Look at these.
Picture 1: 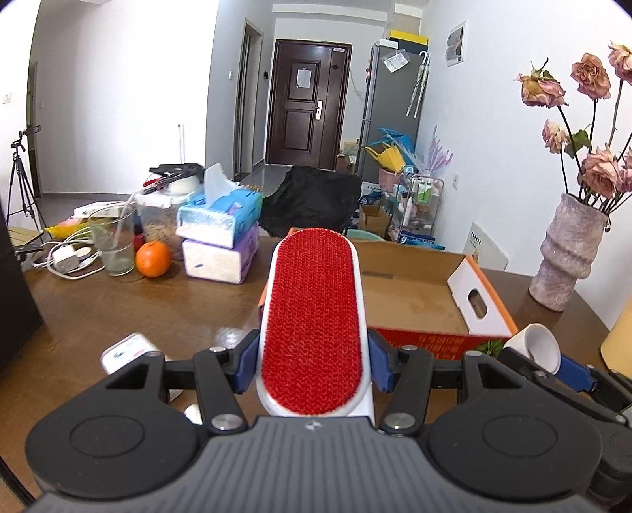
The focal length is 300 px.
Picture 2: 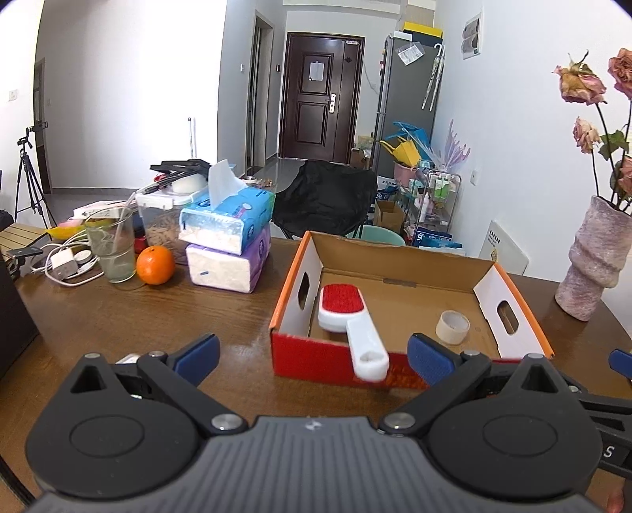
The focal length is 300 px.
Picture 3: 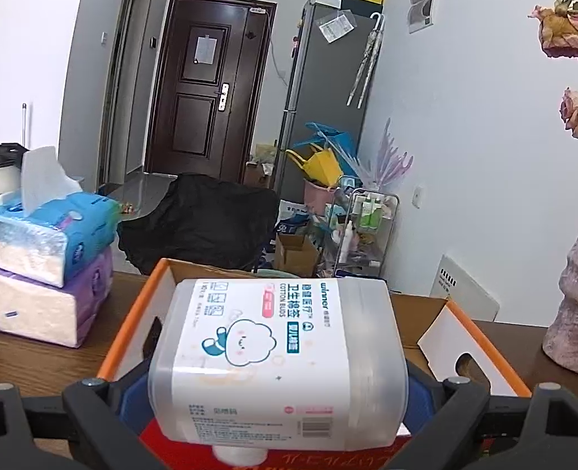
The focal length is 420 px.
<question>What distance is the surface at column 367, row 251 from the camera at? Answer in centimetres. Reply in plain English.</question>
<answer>Maybe 206.1 cm.</answer>
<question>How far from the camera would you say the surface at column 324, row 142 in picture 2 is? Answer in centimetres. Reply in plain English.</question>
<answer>That's 435.2 cm.</answer>
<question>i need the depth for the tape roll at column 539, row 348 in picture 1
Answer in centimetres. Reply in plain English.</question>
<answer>It's roughly 16.9 cm from the lens.</answer>
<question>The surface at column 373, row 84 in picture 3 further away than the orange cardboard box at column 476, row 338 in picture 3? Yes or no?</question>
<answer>Yes</answer>
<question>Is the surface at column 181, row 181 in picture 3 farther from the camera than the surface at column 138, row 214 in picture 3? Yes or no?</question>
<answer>No</answer>
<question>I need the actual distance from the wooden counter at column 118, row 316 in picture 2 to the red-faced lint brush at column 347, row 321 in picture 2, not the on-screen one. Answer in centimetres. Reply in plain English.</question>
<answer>Estimated: 31.7 cm.</answer>
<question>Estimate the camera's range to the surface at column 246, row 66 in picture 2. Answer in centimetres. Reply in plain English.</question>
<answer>It's roughly 263.5 cm from the lens.</answer>
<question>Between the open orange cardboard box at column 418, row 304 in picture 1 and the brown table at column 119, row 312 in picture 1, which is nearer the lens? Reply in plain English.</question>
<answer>It looks like the brown table is nearer.</answer>
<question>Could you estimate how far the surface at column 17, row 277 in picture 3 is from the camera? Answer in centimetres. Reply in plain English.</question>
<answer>Approximately 32.4 cm.</answer>
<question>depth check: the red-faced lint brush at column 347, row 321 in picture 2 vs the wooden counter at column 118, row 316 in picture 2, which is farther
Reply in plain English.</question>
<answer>The wooden counter is farther.</answer>
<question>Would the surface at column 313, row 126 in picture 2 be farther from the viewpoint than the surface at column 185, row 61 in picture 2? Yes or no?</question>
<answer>Yes</answer>
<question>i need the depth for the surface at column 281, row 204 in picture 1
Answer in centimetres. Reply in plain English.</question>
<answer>Roughly 169.8 cm.</answer>
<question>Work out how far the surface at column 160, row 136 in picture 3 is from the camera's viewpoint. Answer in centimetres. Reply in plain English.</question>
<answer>Estimated at 443.5 cm.</answer>
